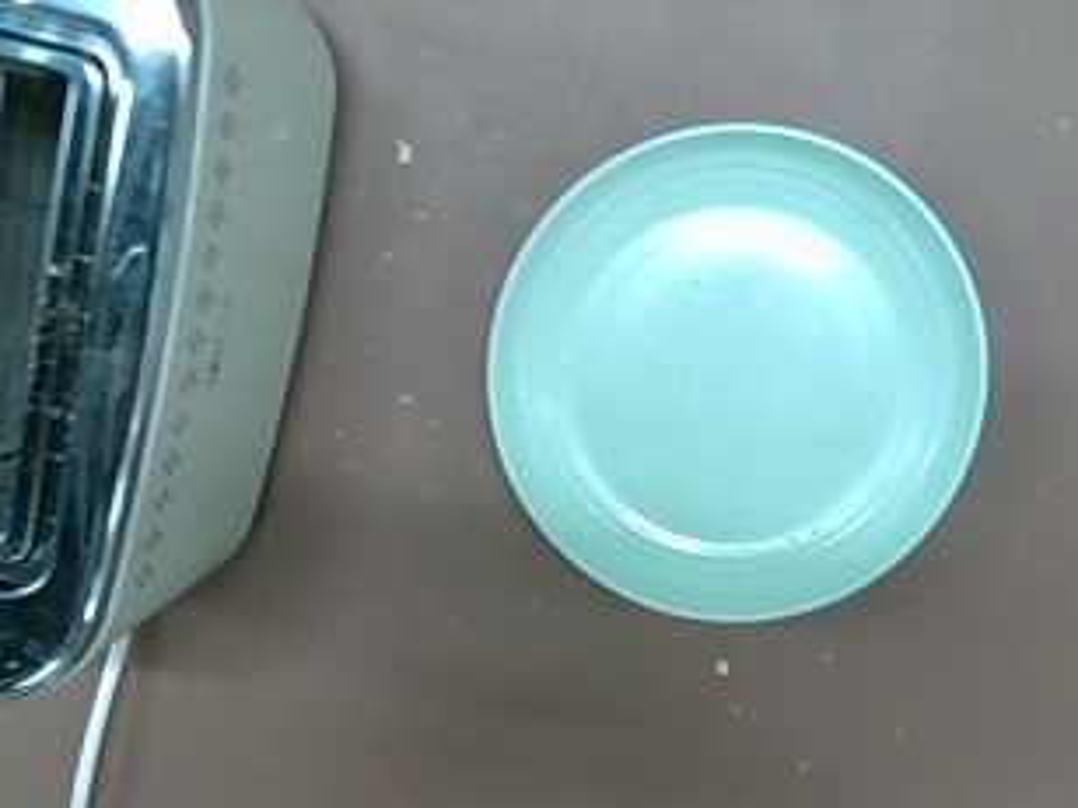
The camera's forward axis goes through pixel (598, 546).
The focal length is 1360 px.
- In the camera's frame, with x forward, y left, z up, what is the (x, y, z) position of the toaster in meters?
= (0.374, 0.135, 0.125)
